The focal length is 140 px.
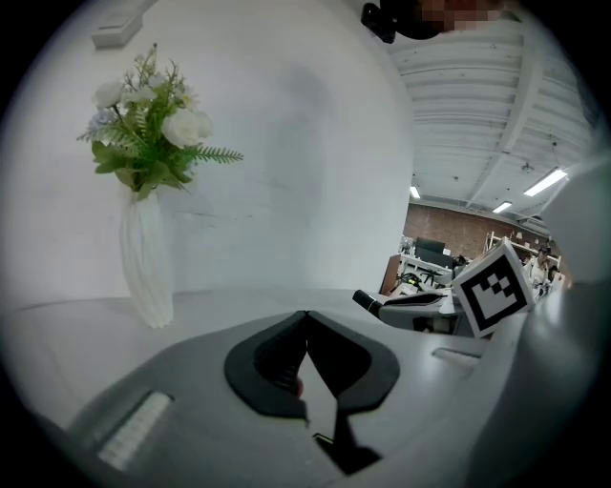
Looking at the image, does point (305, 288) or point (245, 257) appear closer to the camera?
point (245, 257)

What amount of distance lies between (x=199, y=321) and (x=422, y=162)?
3.851 m

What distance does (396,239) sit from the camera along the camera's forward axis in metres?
1.217

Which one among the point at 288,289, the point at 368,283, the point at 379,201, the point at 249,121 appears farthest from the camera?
the point at 368,283

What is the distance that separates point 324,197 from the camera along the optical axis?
0.467 meters

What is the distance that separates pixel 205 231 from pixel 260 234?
0.423 ft

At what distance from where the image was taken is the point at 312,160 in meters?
0.398

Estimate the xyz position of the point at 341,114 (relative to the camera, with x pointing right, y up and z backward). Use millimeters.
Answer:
(136, 474, -420)

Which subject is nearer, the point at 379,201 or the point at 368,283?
the point at 379,201

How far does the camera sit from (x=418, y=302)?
0.192m

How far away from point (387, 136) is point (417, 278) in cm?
297.4

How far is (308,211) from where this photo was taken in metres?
0.440

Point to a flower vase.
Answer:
(146, 267)

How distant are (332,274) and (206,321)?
0.508 meters

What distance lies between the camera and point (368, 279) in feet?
3.149

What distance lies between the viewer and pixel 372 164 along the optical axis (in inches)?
24.79

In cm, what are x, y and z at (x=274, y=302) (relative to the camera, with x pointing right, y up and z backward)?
(-7.0, -14.0, -31.6)

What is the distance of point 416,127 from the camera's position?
56.38 inches
